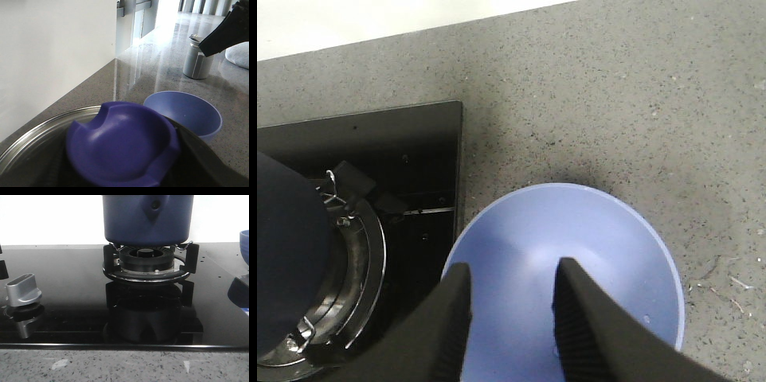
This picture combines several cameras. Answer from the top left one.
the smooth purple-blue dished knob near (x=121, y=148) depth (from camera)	10.3 cm
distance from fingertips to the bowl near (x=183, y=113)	35.8 cm
